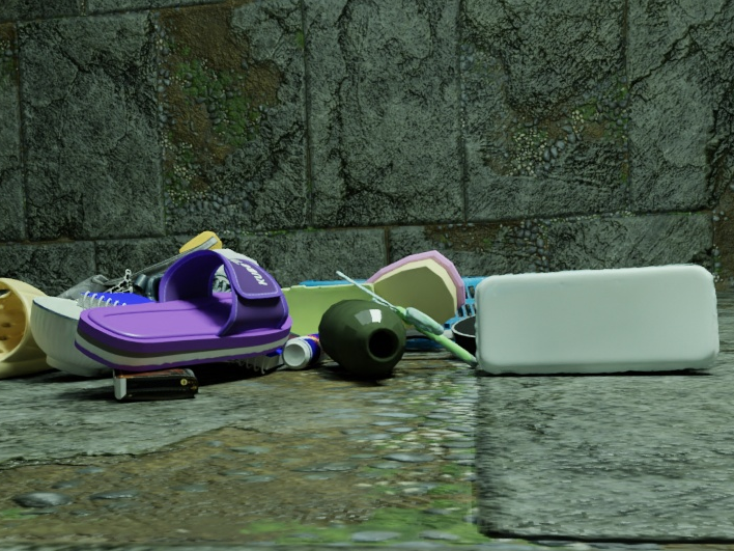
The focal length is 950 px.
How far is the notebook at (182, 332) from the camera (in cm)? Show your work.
Edge pixels: (75, 343), (290, 320)
True span across the view ~ 23.5 cm
Apparent span = sqrt((290 - 75)**2 + (343 - 320)**2) = 216 px
Depth = focal length * true span / apparent span = 950 * 23.5 / 216 = 103.4 cm
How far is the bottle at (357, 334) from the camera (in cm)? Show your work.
Edge pixels: (319, 339), (406, 339)
True span across the view ~ 8.4 cm
Apparent span = 406 - 319 = 87 px
Depth = focal length * true span / apparent span = 950 * 8.4 / 87 = 91.7 cm
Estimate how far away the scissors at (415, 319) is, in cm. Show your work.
Edge pixels: (340, 270), (477, 363)
True span across the view ~ 16.5 cm
Apparent span = sqrt((477 - 340)**2 + (363 - 270)**2) = 166 px
Depth = focal length * true span / apparent span = 950 * 16.5 / 166 = 94.4 cm
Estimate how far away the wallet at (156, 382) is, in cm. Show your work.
Edge pixels: (113, 386), (197, 382)
True span across the view ~ 7.5 cm
Apparent span = sqrt((197 - 113)**2 + (386 - 382)**2) = 84 px
Depth = focal length * true span / apparent span = 950 * 7.5 / 84 = 84.8 cm
